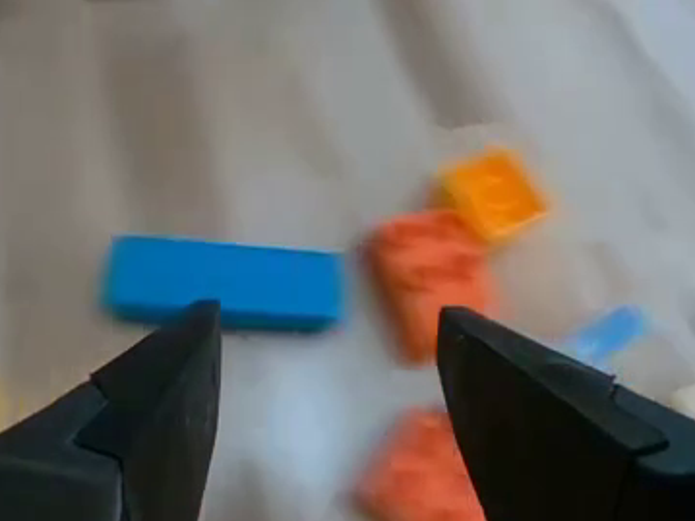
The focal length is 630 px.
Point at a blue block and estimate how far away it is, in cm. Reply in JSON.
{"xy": [273, 285], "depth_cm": 20.3}
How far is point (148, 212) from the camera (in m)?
0.22
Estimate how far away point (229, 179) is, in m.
0.24
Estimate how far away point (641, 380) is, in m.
0.23
